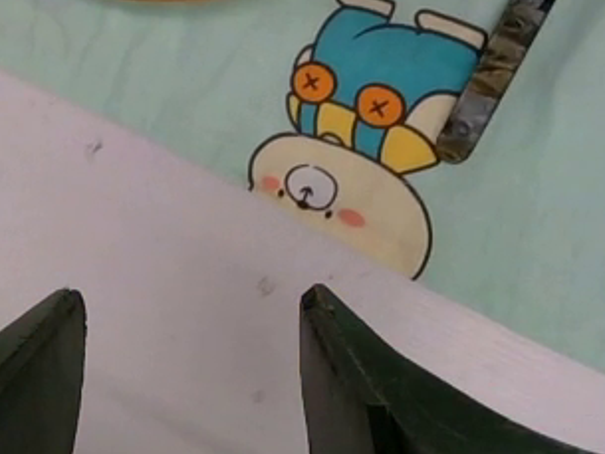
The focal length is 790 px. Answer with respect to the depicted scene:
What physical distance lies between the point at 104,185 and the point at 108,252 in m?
0.029

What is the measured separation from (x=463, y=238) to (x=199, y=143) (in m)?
0.103

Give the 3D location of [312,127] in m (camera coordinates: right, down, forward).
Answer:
(0.003, -0.036, 0.284)

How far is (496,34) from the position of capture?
0.253m

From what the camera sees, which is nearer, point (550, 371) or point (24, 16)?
point (550, 371)

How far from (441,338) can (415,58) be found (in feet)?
0.324

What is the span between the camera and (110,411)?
34.3 cm

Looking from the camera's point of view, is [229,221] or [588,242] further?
[229,221]

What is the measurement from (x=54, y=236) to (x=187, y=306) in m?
0.068

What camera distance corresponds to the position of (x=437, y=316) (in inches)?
11.25

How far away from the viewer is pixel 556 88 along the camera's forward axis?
25.5 centimetres

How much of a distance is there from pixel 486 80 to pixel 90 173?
0.161 metres

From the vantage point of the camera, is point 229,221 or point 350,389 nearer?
point 350,389

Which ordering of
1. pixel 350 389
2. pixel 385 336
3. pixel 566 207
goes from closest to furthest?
pixel 350 389, pixel 566 207, pixel 385 336

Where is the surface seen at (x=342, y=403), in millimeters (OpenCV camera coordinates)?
(5, 22, 98)

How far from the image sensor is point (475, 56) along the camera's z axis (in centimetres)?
26.2

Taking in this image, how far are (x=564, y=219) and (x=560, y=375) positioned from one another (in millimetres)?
55

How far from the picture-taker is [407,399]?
92 millimetres

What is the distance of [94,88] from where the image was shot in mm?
307

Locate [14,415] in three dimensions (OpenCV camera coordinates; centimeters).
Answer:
(-3.6, 2.4, 9.5)

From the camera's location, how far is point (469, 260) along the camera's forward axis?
0.910 ft

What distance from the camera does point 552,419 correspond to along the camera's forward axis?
28.2 centimetres

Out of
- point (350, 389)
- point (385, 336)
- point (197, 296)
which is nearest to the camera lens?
point (350, 389)
